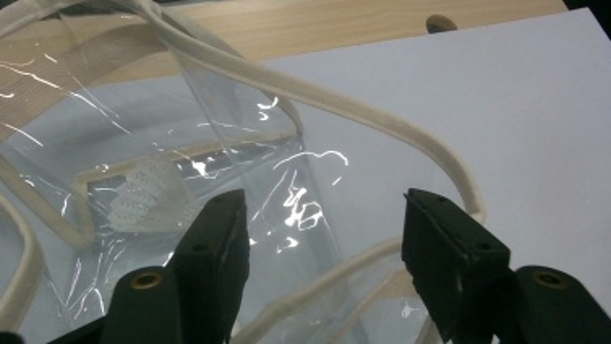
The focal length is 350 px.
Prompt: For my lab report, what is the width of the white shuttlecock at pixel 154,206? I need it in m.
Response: 0.057

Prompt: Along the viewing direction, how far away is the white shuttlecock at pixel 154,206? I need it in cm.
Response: 27.0

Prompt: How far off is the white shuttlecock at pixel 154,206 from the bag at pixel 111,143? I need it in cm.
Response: 8.7

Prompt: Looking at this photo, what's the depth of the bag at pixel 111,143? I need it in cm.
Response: 31.1

